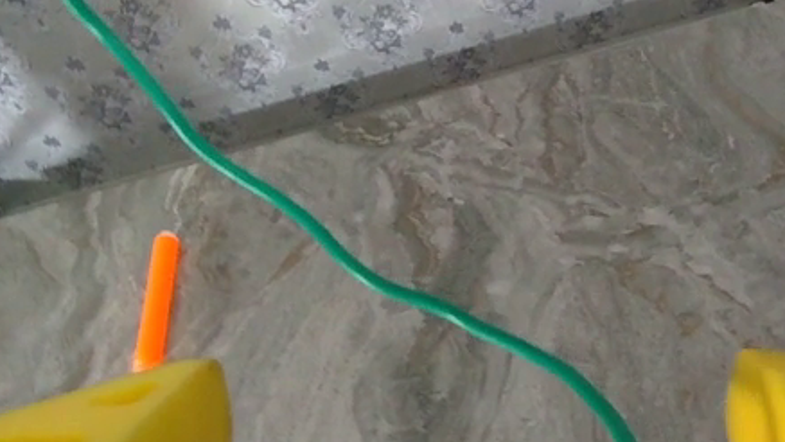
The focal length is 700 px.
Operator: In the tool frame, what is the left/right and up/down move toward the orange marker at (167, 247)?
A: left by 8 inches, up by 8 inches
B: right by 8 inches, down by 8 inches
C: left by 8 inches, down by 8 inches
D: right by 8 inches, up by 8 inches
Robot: C
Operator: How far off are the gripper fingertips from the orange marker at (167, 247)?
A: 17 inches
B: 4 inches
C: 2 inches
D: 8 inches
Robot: A
